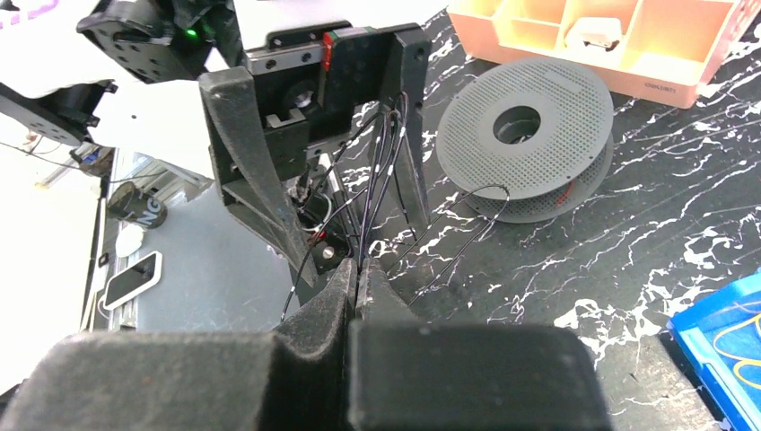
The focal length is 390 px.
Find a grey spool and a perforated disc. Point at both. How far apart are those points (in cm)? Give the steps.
Grey spool: pixel (524, 139), depth ≈ 47.3 cm
Perforated disc: pixel (537, 208), depth ≈ 46.7 cm
Offset across the image ≈ 8.6 cm
Depth offset = 47.3 - 46.7 = 0.6 cm
Distance = √(offset across the image² + depth offset²) = √(8.6² + 0.6²) = 8.6 cm
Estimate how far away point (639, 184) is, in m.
0.426
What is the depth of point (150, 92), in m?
0.465
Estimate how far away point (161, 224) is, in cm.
86.4
